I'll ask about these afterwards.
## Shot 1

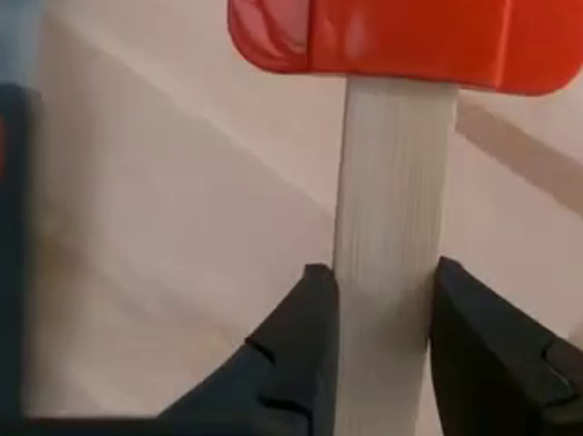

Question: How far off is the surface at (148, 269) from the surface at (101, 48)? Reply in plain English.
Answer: My estimate is 7.6 centimetres.

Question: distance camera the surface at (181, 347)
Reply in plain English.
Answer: Depth: 19.3 centimetres.

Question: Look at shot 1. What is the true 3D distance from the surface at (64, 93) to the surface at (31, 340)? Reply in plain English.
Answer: It's about 8.0 centimetres.

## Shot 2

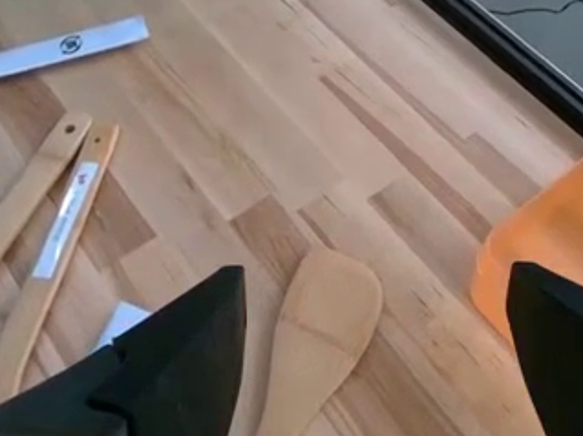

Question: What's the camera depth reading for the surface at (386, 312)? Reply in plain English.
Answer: Depth: 39.2 centimetres.

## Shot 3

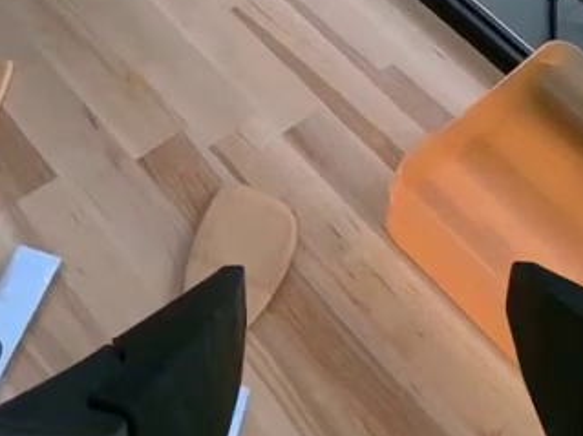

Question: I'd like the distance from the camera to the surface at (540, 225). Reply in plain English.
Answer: Maybe 41.4 centimetres.

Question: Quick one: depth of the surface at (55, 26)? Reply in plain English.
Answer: It's roughly 43.8 centimetres from the lens.

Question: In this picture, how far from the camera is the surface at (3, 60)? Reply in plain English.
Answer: The surface at (3, 60) sits about 41.5 centimetres away.

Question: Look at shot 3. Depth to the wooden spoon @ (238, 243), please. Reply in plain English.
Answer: Somewhere near 38.4 centimetres.

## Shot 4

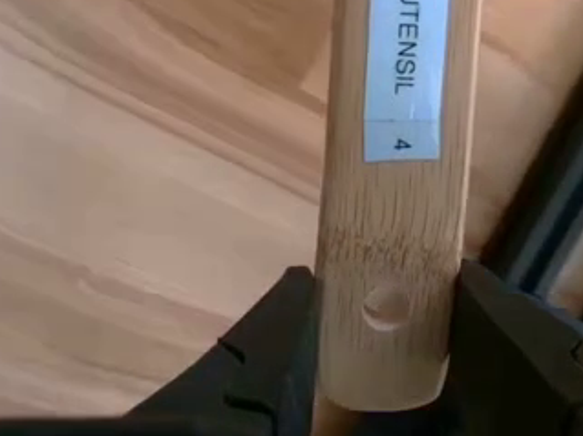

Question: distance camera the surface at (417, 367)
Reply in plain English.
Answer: Looks like 9.9 centimetres.

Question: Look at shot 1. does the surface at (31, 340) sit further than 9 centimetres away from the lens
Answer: Yes.

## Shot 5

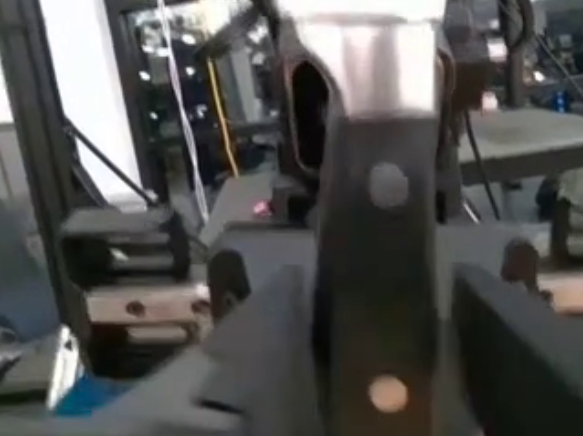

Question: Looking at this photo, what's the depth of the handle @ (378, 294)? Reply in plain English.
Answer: 9.7 centimetres.

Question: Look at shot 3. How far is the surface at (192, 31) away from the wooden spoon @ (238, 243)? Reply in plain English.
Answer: 17.7 centimetres or so.

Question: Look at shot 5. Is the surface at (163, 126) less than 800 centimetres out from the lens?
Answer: Yes.

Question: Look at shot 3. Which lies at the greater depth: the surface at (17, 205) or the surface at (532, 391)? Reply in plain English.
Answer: The surface at (17, 205).

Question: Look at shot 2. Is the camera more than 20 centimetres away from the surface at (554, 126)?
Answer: Yes.

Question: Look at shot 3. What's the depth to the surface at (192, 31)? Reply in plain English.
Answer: It's about 45.1 centimetres away.

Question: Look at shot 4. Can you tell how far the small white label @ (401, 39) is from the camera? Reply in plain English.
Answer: Approximately 8.8 centimetres.

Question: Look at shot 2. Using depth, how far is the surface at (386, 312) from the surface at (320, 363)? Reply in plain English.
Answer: ~5.6 centimetres

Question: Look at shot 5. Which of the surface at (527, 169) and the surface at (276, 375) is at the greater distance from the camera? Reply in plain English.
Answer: The surface at (527, 169) is further away.

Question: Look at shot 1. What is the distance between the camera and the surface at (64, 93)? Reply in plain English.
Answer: Approximately 20.2 centimetres.

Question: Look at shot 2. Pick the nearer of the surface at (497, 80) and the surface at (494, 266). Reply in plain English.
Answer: The surface at (494, 266) is closer.

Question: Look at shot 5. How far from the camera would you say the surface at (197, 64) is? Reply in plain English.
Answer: It's about 374.3 centimetres away.

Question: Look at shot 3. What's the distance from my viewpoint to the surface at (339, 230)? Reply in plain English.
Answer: About 39.6 centimetres.

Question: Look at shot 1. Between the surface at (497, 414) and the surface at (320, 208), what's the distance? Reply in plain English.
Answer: They're about 12.5 centimetres apart.

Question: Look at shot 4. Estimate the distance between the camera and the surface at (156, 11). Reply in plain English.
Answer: About 17.9 centimetres from the camera.

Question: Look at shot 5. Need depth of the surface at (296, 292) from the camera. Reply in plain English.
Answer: 9.4 centimetres, roughly.

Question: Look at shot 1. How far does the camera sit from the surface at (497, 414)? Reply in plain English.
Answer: That's 6.7 centimetres.

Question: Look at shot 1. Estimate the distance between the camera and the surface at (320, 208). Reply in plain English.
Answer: Roughly 18.9 centimetres.

